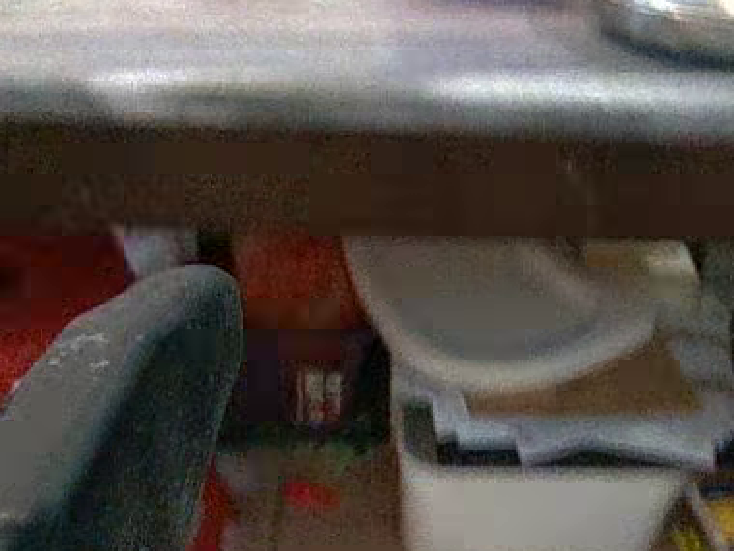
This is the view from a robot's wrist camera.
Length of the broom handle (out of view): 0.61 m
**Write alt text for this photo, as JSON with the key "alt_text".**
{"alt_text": "Blurry view of a table edge with a white bin, papers and assorted clutter below it"}

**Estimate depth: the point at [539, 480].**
0.801 metres

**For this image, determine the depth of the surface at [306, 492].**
1.047 metres

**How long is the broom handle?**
0.61 m

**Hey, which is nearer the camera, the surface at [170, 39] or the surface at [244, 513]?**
the surface at [170, 39]

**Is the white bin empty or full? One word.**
Full

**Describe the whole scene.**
A pale table edge runs across the top of a blurry photo, with a shiny metallic object at its upper right. Below it, a white bin holds papers and a large, round-edged pale object, with red and orange items further back. A dark grey, rounded object with worn white marks rises at the lower left.

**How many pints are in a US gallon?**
There are 8 US pints in one US gallon.

